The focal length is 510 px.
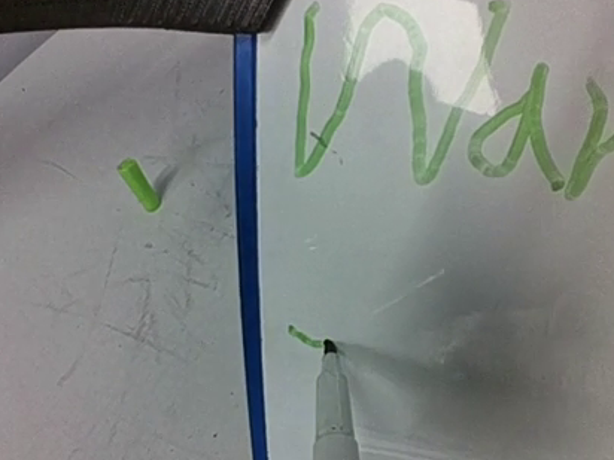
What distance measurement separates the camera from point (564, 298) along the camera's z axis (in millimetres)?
105

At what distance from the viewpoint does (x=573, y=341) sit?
0.354ft

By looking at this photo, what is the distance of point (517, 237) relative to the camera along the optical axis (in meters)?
0.104

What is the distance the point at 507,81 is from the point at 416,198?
32mm

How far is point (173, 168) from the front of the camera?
0.342m

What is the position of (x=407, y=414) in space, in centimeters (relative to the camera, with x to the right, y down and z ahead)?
(2.8, 5.1, 13.4)

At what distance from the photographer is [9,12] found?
0.098m

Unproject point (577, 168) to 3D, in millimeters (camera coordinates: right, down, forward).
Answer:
(54, -13, 94)

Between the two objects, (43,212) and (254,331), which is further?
(43,212)

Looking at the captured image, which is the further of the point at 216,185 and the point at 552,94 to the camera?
the point at 216,185

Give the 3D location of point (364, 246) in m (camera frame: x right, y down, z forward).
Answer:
(0.013, 0.004, 0.119)

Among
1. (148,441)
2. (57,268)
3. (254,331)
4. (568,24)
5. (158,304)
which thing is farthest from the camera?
(57,268)

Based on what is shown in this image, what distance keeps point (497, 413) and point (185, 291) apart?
19.8cm

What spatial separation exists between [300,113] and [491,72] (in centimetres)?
4.2

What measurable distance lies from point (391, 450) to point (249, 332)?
0.055 m

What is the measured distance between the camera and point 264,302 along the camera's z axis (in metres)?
0.136

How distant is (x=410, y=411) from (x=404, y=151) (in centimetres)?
7.2

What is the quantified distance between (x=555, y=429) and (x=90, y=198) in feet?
1.054

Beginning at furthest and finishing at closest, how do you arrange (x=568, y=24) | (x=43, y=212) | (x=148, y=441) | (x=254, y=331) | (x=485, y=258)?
(x=43, y=212) → (x=148, y=441) → (x=254, y=331) → (x=485, y=258) → (x=568, y=24)

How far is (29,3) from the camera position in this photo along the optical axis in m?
0.098

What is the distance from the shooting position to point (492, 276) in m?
0.110

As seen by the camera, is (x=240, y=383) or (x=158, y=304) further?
(x=158, y=304)

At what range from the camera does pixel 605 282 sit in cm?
10.0
